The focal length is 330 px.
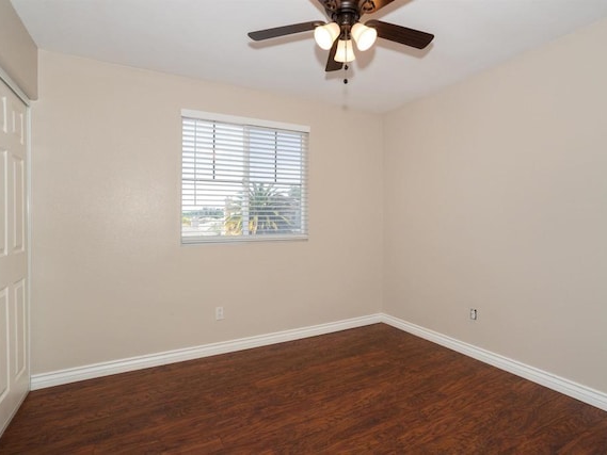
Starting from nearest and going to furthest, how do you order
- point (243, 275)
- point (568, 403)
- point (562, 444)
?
point (562, 444) → point (568, 403) → point (243, 275)

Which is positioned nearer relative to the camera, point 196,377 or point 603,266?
point 603,266

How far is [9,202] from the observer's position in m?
2.16

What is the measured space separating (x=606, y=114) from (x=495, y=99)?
0.84m

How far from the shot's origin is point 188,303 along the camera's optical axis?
3082 millimetres

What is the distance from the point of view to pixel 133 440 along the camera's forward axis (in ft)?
6.44

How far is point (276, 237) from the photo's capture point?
3.47m

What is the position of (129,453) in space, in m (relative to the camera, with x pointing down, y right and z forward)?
(1.24, -0.95, 1.86)

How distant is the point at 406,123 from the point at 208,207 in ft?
7.79

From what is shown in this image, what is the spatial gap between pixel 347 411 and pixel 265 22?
268 centimetres

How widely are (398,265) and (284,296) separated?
1.41 m

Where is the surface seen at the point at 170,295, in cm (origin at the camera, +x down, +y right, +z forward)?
(61, -119, 301)

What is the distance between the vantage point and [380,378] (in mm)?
2614

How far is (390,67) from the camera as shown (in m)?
2.82

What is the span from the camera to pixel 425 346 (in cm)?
325

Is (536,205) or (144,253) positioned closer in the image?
(536,205)

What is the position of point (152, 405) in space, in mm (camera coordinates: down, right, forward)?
(1232, -1043, 2327)

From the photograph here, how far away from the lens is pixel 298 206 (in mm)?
3644

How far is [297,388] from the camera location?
2498 millimetres

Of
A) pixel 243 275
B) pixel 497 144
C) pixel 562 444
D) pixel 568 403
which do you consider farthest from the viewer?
pixel 243 275

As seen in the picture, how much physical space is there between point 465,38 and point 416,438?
271 centimetres

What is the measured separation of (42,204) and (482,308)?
12.3 ft

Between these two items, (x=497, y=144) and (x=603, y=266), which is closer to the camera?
(x=603, y=266)
